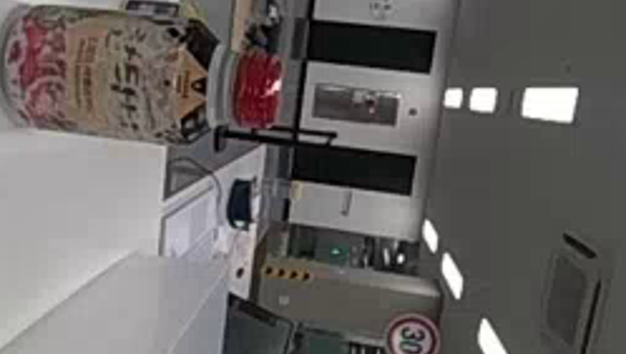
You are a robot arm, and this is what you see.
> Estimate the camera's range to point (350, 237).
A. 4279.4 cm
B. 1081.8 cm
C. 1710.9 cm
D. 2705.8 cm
B.
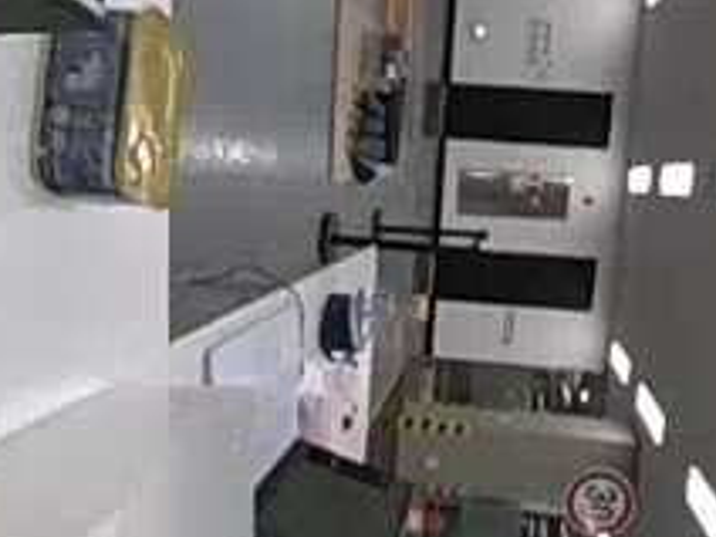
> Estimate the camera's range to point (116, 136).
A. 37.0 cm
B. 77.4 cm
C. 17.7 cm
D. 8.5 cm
A.
